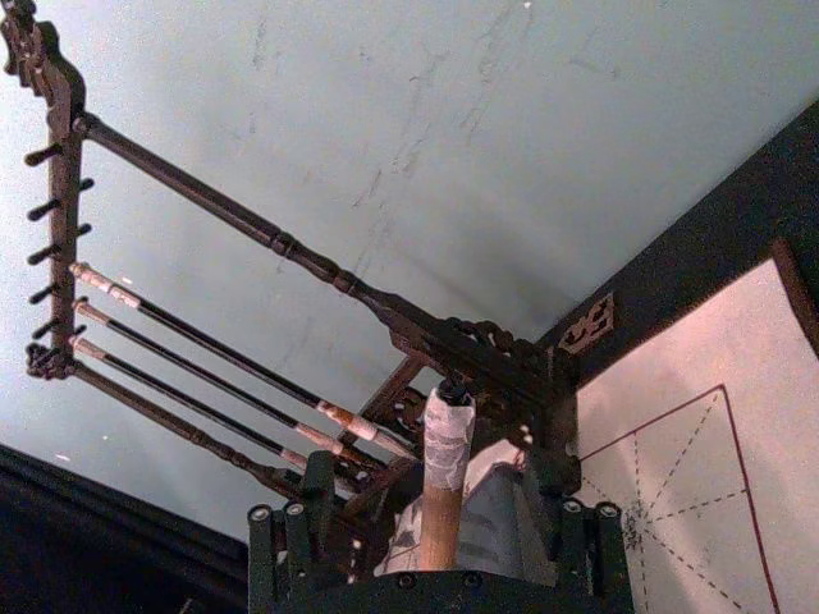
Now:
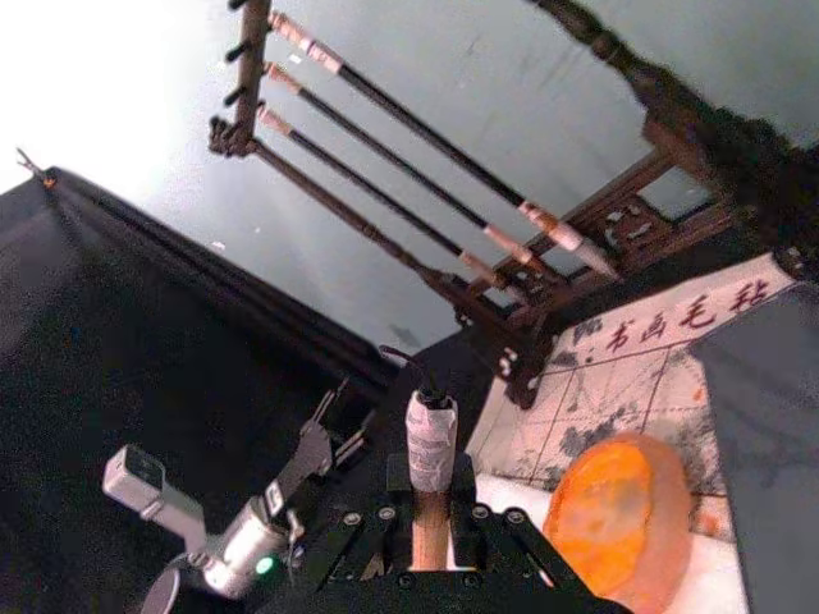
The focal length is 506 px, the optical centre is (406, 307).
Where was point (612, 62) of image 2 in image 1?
[352, 294]
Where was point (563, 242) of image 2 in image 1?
[361, 433]
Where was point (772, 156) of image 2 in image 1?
[498, 350]
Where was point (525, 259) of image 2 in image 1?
[337, 451]
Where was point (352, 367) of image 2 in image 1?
[225, 574]
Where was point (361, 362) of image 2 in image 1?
[232, 567]
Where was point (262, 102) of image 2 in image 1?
[81, 330]
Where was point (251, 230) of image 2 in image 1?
[98, 438]
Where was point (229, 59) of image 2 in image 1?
[34, 301]
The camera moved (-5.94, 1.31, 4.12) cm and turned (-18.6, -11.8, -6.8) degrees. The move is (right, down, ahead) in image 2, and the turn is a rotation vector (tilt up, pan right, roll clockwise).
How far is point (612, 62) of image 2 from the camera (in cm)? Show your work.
Match in image 1: (352, 294)
Lens distortion: small
With the camera's turn undone = (352, 294) rotated by (18.6, 11.8, 6.8) degrees = (470, 121)
Shift in x = 470 - 612 = -142 px
Pixels from centre = 470 - 406 = 64 px
Depth = (focal length * move right - pixels from centre * move ahead) / shift = (506 * (-5.94) - 64 * 4.12) / (-142) = (-3005.64 - 263.68) / (-142) = -3269.32 / (-142) = 23.0 cm
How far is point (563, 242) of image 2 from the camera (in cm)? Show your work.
Match in image 1: (361, 433)
Lens distortion: small
With the camera's turn undone = (361, 433) rotated by (18.6, 11.8, 6.8) degrees = (462, 266)
Shift in x = 462 - 563 = -101 px
Pixels from centre = 462 - 406 = 56 px
Depth = (focal length * move right - pixels from centre * move ahead) / shift = (506 * (-5.94) - 56 * 4.12) / (-101) = (-3005.64 - 230.72) / (-101) = -3236.36 / (-101) = 32.0 cm
